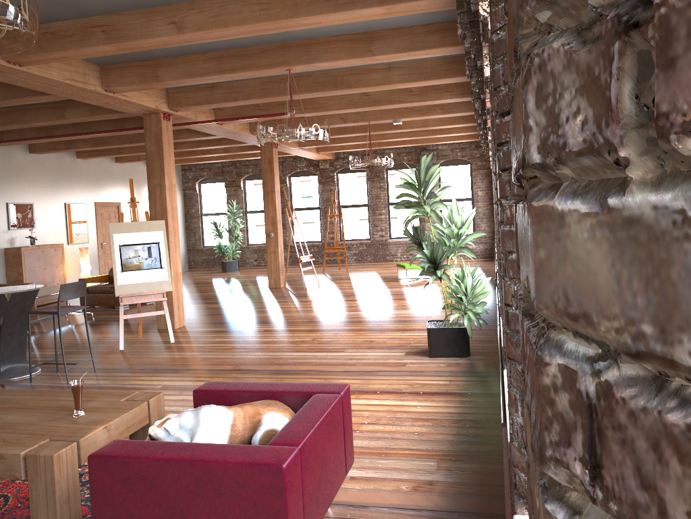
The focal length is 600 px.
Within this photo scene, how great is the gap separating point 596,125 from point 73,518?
10.2 feet

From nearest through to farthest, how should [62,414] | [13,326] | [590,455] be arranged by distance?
[590,455] → [62,414] → [13,326]

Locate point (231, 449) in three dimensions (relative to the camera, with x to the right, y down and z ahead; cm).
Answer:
(-46, 88, 243)

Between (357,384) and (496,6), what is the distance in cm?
415

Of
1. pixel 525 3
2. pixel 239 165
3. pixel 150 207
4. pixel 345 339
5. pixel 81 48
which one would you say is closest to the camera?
pixel 525 3

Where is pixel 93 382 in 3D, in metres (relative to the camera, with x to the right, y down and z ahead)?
(-2.48, 1.48, 5.88)

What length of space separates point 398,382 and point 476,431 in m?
1.33

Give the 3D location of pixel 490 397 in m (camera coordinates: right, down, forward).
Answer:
(1.15, 1.32, 4.75)

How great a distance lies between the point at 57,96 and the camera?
7214 millimetres

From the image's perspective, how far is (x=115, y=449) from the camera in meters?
2.50

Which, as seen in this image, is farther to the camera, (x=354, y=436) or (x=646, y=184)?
(x=354, y=436)

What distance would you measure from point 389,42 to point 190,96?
3.39 meters

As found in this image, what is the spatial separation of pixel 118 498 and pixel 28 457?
0.52m

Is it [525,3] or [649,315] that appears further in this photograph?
[525,3]

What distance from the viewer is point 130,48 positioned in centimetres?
544

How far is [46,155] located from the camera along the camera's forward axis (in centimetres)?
1292

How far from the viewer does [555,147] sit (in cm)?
27

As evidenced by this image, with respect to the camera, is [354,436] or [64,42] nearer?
[354,436]

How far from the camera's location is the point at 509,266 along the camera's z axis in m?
1.69

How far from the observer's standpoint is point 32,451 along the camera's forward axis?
2658 millimetres

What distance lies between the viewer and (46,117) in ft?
29.1

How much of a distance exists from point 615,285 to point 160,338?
27.1ft

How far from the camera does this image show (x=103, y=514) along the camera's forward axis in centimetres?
245
